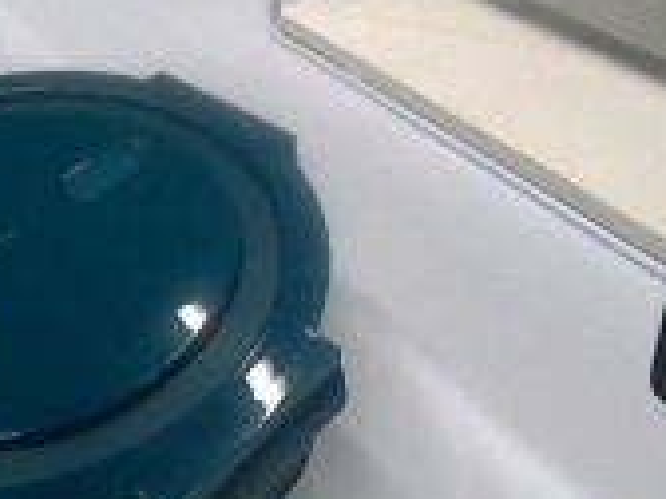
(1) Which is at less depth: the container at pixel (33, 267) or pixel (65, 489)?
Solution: Pixel (65, 489) is the nearer one.
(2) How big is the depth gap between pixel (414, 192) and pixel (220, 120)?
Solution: Depth difference is 3.6 inches.
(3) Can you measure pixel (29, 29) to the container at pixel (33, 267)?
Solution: Best guess: 9.7 inches.
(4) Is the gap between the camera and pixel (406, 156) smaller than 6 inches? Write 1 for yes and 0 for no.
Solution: 0
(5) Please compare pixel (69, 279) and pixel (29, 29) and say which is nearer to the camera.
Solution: Pixel (69, 279) is the nearer one.
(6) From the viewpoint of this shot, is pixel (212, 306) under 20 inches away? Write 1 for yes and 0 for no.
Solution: 1
